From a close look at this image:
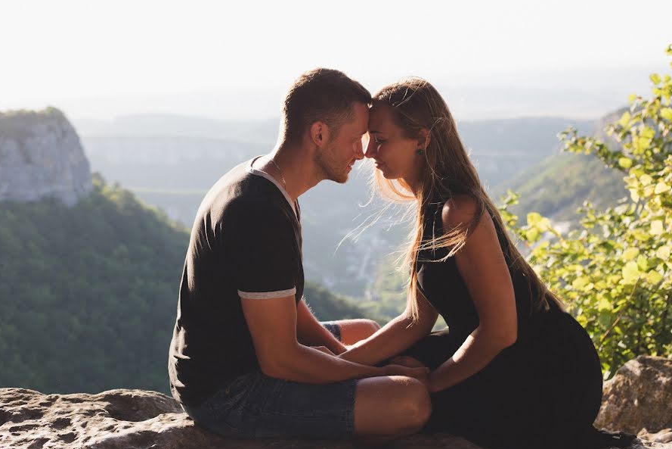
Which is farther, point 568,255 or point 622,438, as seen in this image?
point 568,255

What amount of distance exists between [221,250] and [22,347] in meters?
40.3

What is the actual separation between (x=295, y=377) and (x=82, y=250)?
52.0 meters

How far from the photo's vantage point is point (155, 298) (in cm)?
4862

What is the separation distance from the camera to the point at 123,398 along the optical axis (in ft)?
11.8

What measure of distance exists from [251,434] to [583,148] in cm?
420

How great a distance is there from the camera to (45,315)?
142 ft

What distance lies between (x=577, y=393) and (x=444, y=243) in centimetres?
87

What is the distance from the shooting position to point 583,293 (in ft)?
14.7

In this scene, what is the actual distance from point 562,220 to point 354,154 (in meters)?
57.2

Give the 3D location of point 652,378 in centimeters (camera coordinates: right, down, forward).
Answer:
(172, 84, 378)

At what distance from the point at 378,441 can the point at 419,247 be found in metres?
0.83

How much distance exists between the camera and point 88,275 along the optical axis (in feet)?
162

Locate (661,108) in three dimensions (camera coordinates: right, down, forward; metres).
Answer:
(2.35, -0.83, 5.03)

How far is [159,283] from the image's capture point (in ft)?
162

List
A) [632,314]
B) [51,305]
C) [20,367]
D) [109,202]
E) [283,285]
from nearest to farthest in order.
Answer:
[283,285] → [632,314] → [20,367] → [51,305] → [109,202]

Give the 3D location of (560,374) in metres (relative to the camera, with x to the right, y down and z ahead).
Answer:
(0.96, 0.64, 2.99)

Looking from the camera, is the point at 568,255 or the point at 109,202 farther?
the point at 109,202

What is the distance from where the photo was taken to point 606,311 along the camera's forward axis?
160 inches

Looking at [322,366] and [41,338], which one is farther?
[41,338]

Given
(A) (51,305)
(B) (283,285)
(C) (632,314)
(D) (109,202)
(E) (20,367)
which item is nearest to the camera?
(B) (283,285)

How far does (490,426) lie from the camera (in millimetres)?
2965

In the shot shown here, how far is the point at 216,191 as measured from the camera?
2.86 metres
